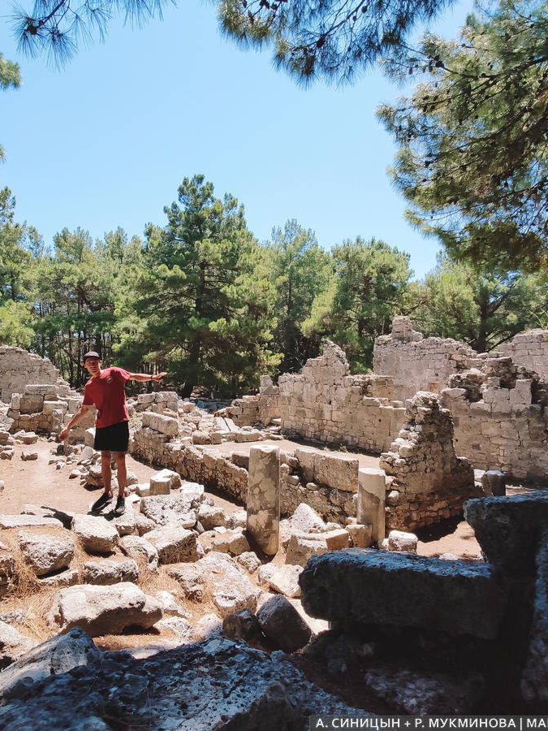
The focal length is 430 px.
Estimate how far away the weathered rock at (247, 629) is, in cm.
295.5
